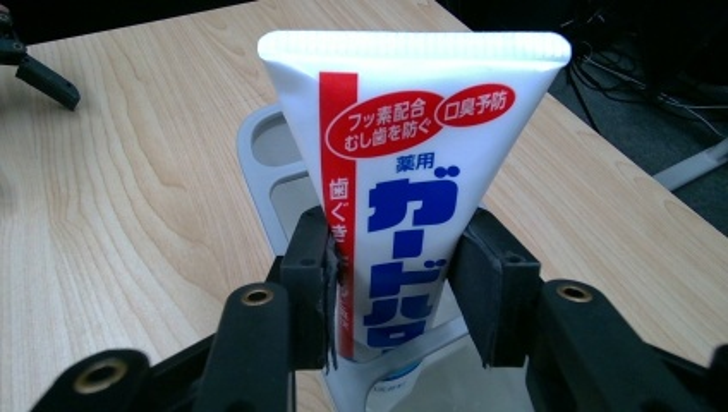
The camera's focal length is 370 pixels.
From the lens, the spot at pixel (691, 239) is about 284 mm away.
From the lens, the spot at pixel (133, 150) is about 284 mm away.
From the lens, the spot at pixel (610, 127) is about 1460 mm away.
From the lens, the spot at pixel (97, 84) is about 321 mm away.
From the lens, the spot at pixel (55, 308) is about 214 mm away.
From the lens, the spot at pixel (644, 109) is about 1545 mm away.
